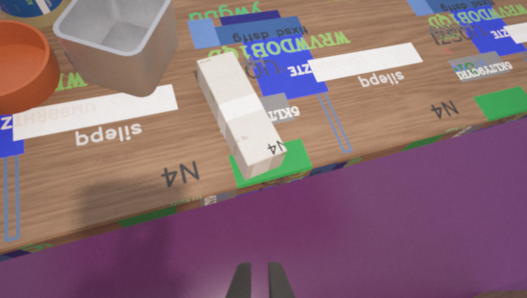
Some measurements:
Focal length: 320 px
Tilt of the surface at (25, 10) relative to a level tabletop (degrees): 90
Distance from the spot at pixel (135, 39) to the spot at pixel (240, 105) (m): 0.153
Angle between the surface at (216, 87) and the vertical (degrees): 90
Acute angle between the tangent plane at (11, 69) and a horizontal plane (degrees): 0
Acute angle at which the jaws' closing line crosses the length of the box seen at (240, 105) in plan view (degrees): 65
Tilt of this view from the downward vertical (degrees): 27
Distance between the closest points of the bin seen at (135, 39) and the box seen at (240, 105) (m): 0.038
